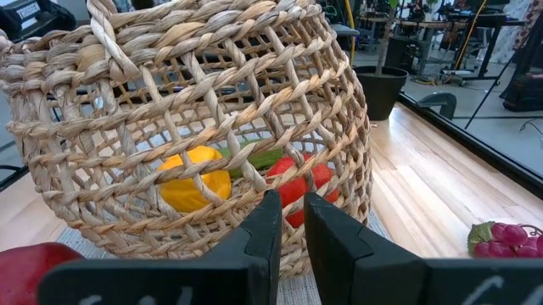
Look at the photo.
What forward distance along the tool axis separates the fingertips from the red fruit at 27,262 in centimeters?
4.4
What's the planar correction from the current tool axis to the red fruit at 27,262 in centimeters?
left by 16.6; down by 7.2
